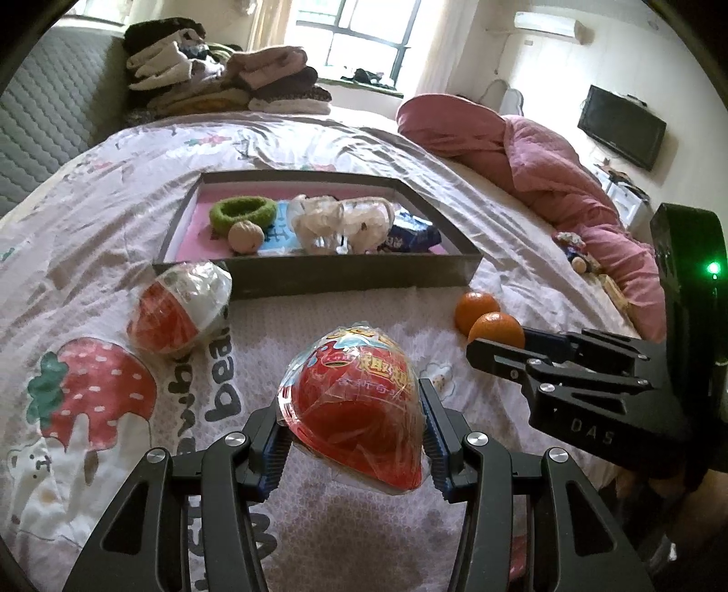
In the real scene, the spot at (249, 268) and the spot at (311, 327) are separated by 6.2 cm, point to point.
Of the spot at (149, 167) and the spot at (249, 268), the one farther from the camera is the spot at (149, 167).
Seen from the camera, the spot at (562, 357) lies at a depth of 14.7 cm.
